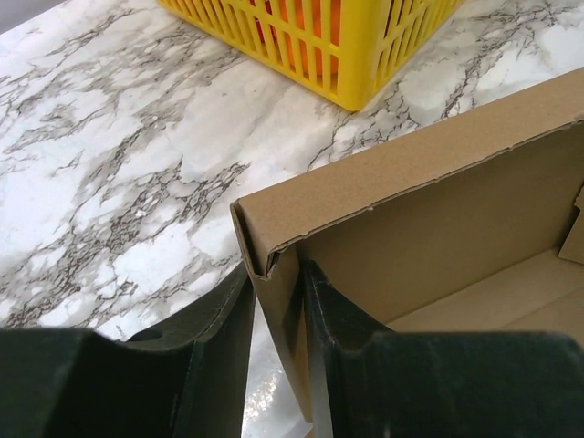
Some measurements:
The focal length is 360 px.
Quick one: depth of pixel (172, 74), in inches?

13.3 inches.

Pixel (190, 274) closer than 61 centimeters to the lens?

Yes.

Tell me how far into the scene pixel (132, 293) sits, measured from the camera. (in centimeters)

24.7 centimeters.

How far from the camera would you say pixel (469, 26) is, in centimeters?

33.3 centimeters.

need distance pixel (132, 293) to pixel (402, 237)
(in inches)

7.3 inches.

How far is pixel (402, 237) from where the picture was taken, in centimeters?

17.0 centimeters.

